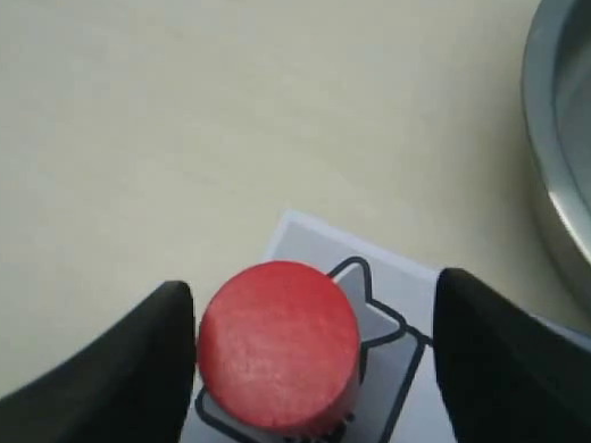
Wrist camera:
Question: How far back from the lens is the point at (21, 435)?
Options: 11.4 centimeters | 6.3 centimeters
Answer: 6.3 centimeters

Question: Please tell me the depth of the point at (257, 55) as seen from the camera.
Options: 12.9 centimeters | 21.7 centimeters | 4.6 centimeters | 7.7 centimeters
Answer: 21.7 centimeters

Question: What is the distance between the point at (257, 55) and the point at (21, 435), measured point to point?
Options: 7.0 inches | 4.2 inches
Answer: 7.0 inches

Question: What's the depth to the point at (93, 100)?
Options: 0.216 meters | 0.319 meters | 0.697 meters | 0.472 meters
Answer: 0.216 meters

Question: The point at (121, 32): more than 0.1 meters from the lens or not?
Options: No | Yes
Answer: Yes

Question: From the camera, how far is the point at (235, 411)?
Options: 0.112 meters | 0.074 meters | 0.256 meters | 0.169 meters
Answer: 0.112 meters

